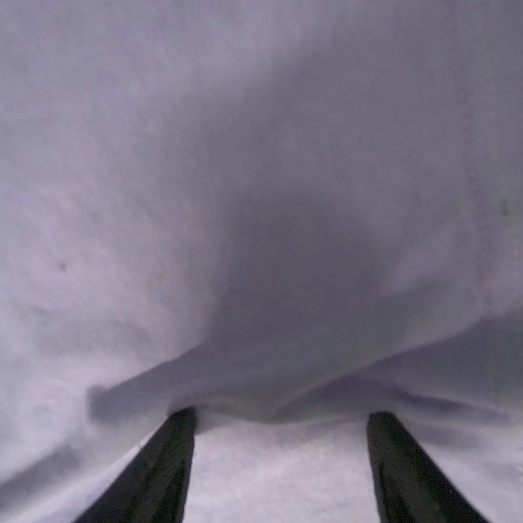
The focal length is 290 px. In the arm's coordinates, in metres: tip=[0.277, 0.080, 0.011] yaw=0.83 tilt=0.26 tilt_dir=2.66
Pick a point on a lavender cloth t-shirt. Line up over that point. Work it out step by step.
Lavender cloth t-shirt: at (232, 208)
Where the gripper would land: (279, 422)
Error right in the image ≈ -0.013 m
Error up in the image ≈ 0.064 m
Image right, in the arm's axes = (cos(yaw), sin(yaw)) = (cos(0.83), sin(0.83)) = (0.675, 0.738)
Image up, in the arm's axes = (-sin(yaw), cos(yaw)) = (-0.738, 0.675)
Move = error right × image right + error up × image up = -0.013 × (0.675, 0.738) + 0.064 × (-0.738, 0.675) = (-0.056, 0.034) m
New position = tip + move = (0.277, 0.080) + (-0.056, 0.034) = (0.221, 0.114) m
Length of the move = √((-0.056)² + 0.034²) = 0.066 m
Lined up before the move (within 0.02 m)? 0.066 ≥ 0.02, so no
